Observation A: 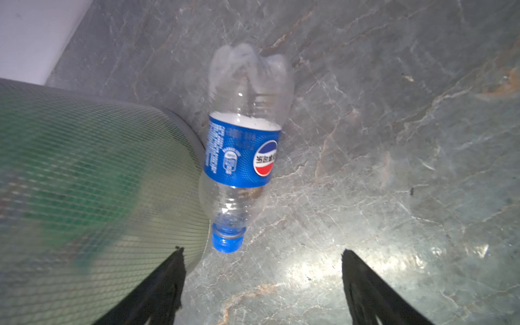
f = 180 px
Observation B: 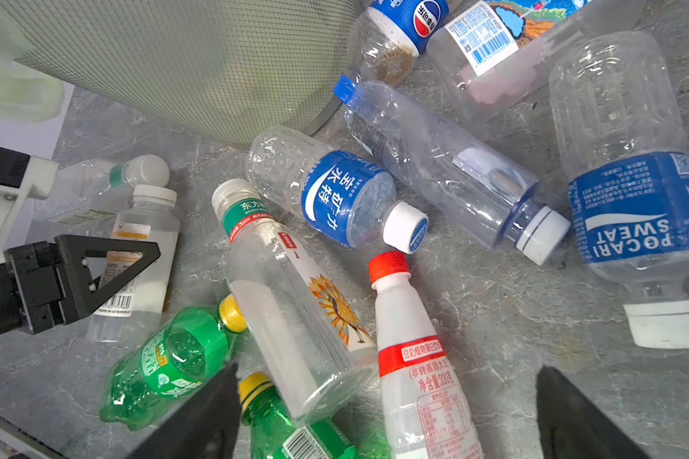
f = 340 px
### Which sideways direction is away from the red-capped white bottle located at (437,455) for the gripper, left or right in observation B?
left

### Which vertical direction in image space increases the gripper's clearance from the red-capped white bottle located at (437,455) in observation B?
up

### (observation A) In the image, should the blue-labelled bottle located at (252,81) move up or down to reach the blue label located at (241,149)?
down

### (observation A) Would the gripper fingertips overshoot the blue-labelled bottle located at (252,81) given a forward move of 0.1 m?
yes

